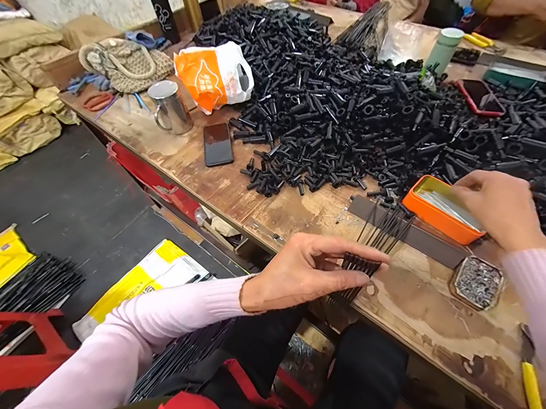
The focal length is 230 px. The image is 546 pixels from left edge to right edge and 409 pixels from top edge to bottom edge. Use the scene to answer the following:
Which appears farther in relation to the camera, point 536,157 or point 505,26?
point 505,26

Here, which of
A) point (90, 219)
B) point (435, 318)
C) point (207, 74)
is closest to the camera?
point (435, 318)

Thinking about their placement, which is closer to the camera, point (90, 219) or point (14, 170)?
point (90, 219)

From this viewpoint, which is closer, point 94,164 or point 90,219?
point 90,219

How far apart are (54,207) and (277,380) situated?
1618mm

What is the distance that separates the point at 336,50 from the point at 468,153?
0.556 meters

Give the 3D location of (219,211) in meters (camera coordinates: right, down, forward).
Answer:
(-0.122, 0.015, 0.526)

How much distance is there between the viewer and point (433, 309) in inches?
15.51

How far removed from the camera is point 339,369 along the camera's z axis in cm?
46.3

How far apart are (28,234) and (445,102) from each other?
2044 mm

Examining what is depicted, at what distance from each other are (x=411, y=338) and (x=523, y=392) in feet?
0.476

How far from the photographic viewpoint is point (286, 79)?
27.51 inches

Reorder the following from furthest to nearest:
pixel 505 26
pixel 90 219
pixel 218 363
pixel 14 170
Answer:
pixel 14 170
pixel 90 219
pixel 505 26
pixel 218 363

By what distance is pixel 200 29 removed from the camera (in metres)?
0.989

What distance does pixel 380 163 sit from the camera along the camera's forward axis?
0.556 m

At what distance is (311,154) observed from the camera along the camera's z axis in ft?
1.909

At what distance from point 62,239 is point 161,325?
1448 millimetres

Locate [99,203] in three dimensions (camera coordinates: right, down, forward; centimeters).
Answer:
(-105.9, -0.5, 140.2)

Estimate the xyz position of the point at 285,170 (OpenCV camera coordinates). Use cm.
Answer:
(3.1, -8.4, 56.9)

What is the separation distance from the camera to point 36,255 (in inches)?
48.69

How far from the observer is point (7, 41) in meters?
1.402

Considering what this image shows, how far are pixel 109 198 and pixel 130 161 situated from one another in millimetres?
574

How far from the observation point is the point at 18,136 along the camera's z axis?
1.563m
